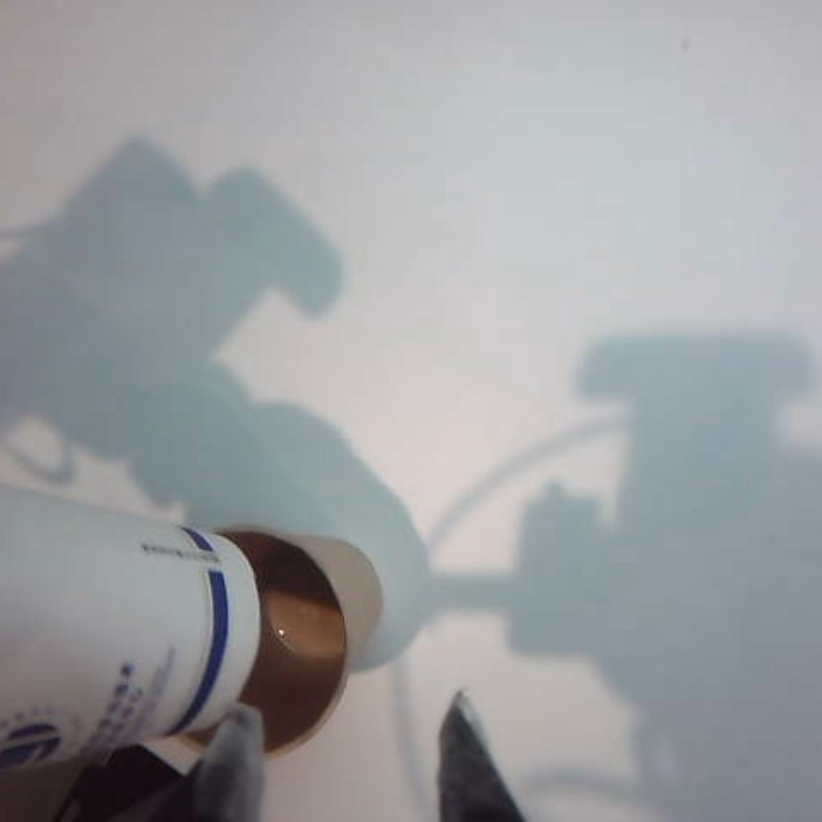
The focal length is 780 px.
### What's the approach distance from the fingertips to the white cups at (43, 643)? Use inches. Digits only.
1.8

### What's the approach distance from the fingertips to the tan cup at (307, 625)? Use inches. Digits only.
7.0

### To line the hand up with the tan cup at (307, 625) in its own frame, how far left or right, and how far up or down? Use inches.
1.9 to the left, 7.0 down

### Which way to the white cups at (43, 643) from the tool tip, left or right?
left

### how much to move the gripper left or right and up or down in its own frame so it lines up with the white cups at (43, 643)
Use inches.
2.7 to the left, 1.6 down

